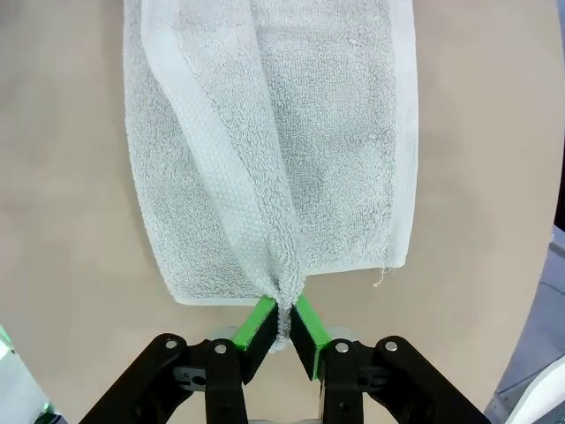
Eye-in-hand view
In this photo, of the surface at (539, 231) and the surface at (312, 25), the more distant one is the surface at (539, 231).
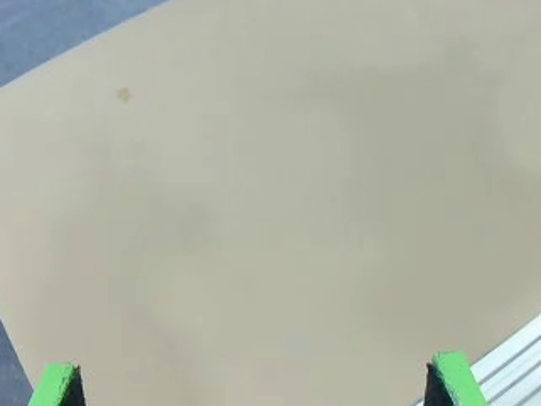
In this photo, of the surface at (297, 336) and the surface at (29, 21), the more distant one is the surface at (29, 21).
